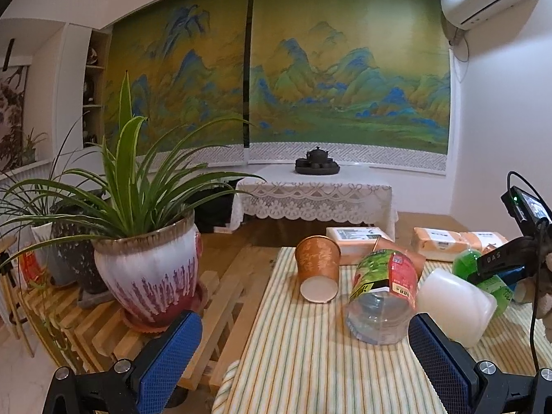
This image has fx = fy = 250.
(1) Want the potted plant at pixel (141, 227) farther from the image centre? Push it from which side, right or left?
Solution: Right
(2) If the potted plant were shoved sideways into the orange paper cup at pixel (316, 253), which side of the potted plant would take the hit, left or right, as the camera sees it?
Solution: Right
